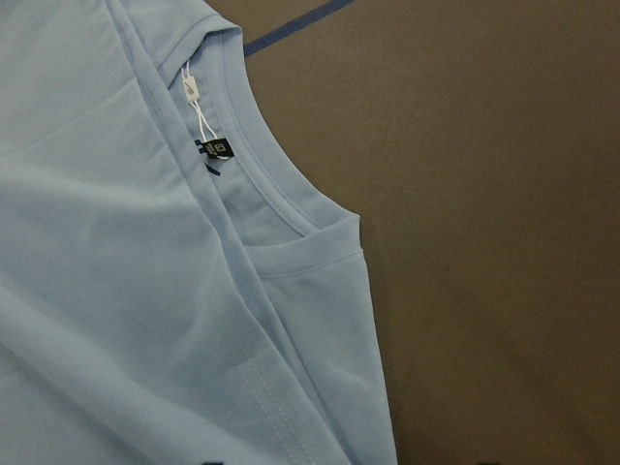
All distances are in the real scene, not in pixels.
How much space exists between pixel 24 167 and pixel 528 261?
0.30 m

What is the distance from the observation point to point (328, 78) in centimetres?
27.0

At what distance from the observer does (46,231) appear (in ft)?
0.87

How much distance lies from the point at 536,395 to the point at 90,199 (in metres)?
0.26

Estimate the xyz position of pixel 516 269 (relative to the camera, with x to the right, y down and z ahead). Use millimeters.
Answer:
(95, 18, 206)

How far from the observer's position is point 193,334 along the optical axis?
22.3cm

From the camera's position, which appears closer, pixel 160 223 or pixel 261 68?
pixel 160 223

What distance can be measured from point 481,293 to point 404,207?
0.06 metres

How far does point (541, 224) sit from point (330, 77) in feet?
0.47

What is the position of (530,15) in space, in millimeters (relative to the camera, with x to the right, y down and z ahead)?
(126, -124, 256)

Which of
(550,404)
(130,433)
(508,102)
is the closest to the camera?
(550,404)

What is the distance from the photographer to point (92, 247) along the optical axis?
25.5 cm

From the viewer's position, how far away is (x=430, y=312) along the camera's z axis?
20.7 cm

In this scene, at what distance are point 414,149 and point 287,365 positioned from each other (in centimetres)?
12.9

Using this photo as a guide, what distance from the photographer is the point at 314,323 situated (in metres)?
0.21

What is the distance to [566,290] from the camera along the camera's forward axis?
19.8 cm

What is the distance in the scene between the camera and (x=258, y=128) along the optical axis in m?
0.27

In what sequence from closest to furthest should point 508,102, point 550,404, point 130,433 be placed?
point 550,404 → point 130,433 → point 508,102

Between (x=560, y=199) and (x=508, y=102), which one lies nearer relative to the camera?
(x=560, y=199)

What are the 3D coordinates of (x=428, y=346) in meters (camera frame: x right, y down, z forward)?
(0.053, 0.052, 0.202)

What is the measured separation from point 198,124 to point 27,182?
0.12 m

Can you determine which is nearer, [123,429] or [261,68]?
[123,429]

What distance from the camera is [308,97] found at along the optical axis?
0.27 metres
